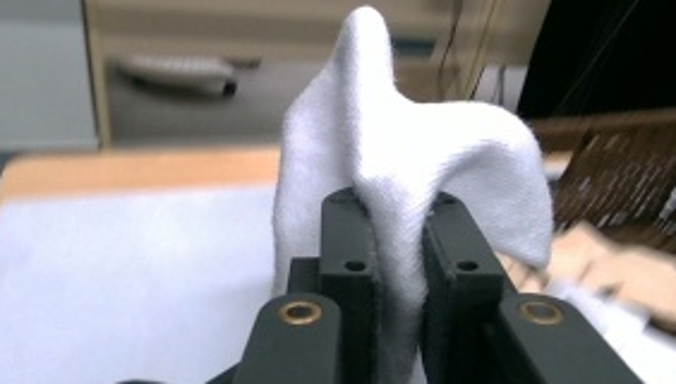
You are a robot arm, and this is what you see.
Q: Which object, the spot at pixel (629,147) or the spot at pixel (94,46), has more distance to the camera?
A: the spot at pixel (94,46)
Q: How far is the spot at pixel (15,327) from me, looking through this camera in cm?
A: roughly 30 cm
Q: how far away is the spot at pixel (523,46) from the camera in this shot
Use cm.
A: roughly 179 cm
Q: depth of the spot at pixel (298,3) relative to the spot at pixel (636,349), how much more
Use cm.
A: roughly 110 cm
Q: Depth to the spot at pixel (190,111), please. Use cm.
A: roughly 186 cm
Q: How much is the distance from the spot at pixel (190,111) to the spot at pixel (298,3) in cm?
A: roughly 63 cm
Q: Any idea how far the spot at pixel (15,327) is from the spot at pixel (636,349) in cm?
A: roughly 39 cm
